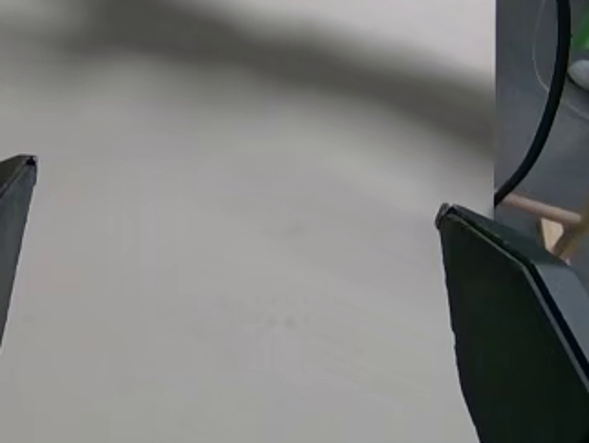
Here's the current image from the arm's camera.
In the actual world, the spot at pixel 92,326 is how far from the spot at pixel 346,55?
18.8 centimeters
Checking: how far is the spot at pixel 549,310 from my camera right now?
8.7 centimeters
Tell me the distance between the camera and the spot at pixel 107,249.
23.4 centimeters
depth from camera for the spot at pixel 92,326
21.3 centimeters
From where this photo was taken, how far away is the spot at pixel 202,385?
21.0 centimeters
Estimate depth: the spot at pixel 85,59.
29.5 centimeters
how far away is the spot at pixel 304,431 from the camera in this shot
20.8 centimeters
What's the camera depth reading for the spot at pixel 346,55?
34.0 centimeters
